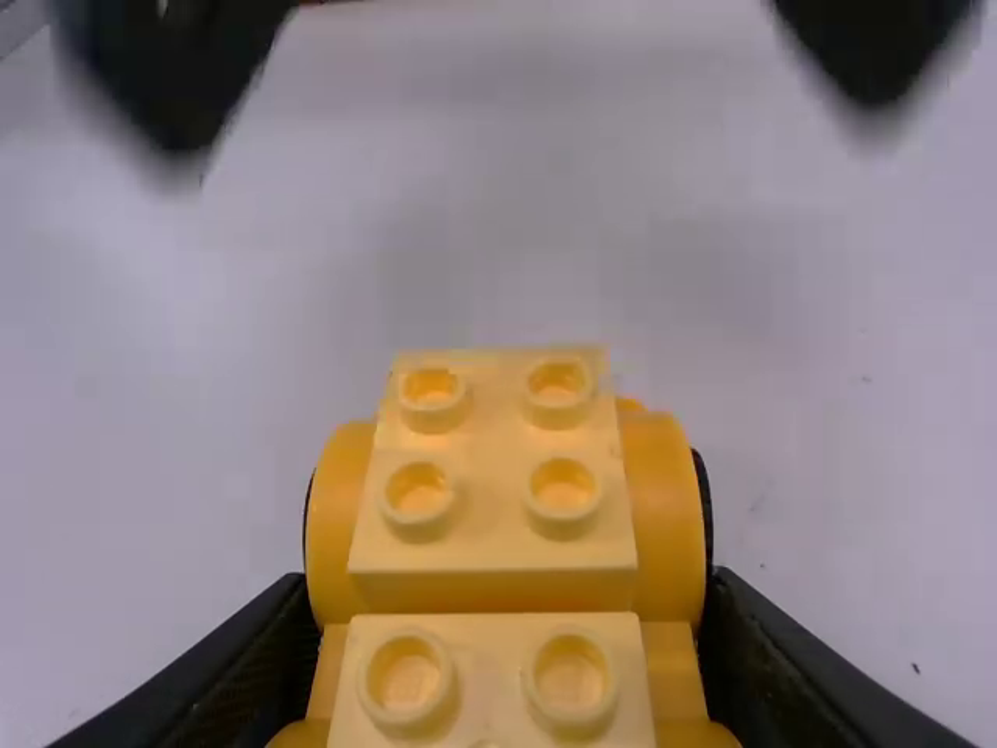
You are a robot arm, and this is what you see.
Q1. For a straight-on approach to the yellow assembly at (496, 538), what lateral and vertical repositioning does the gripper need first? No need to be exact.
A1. 0 cm to the left, 2 cm up

